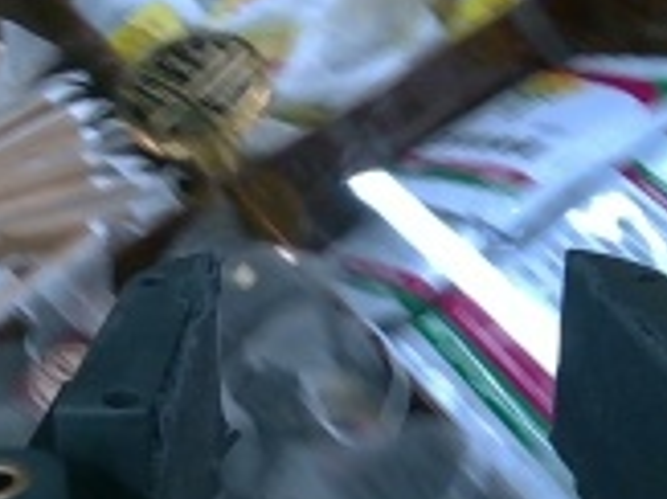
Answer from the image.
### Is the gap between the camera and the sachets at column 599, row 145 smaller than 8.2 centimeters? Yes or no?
No.

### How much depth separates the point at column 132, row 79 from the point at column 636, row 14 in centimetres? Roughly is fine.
Close to 5 centimeters.

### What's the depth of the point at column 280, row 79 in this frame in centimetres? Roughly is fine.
Somewhere near 24 centimeters.

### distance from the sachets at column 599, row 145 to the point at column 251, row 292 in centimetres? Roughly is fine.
Best guess: 9 centimeters.

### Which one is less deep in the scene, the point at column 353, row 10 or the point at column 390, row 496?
It's the point at column 390, row 496.

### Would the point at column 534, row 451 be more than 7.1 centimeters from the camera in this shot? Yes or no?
Yes.

